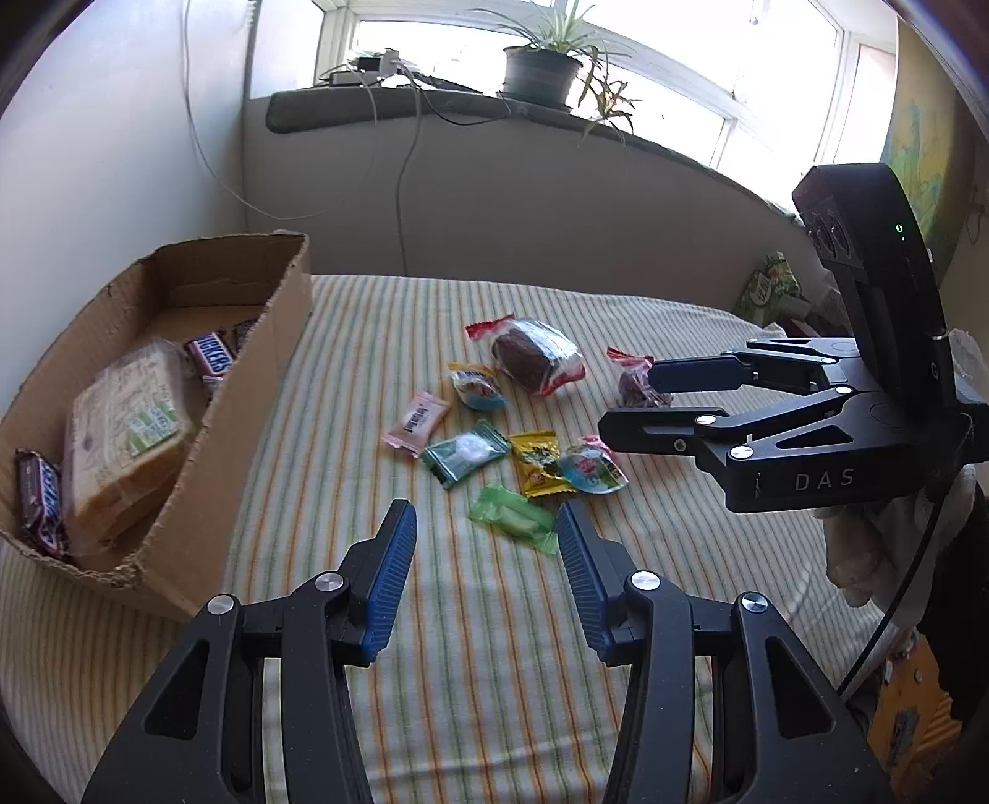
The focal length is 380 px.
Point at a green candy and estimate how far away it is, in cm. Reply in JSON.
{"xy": [512, 518], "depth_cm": 17.8}
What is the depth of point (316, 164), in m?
0.483
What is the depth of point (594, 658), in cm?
13.3
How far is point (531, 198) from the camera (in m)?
0.593
